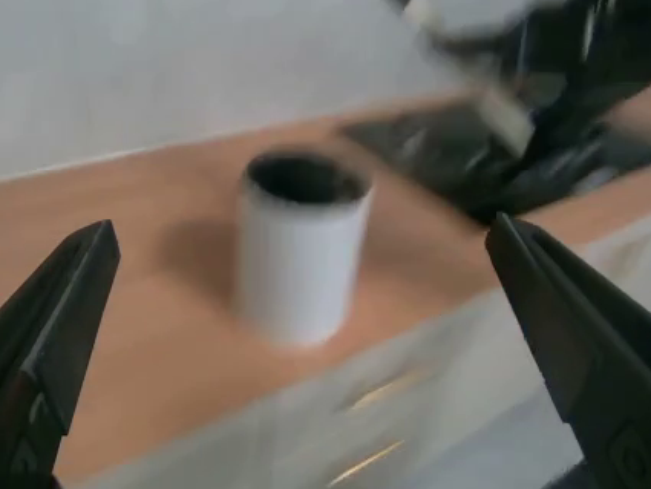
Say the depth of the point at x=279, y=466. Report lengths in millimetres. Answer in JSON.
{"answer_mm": 773}
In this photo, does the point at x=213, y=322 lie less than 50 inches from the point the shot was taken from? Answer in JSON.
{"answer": true}
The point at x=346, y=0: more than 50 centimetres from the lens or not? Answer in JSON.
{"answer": true}
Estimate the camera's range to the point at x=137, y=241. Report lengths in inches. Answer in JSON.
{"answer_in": 27.1}
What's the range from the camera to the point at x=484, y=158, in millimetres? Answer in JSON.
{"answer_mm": 1059}
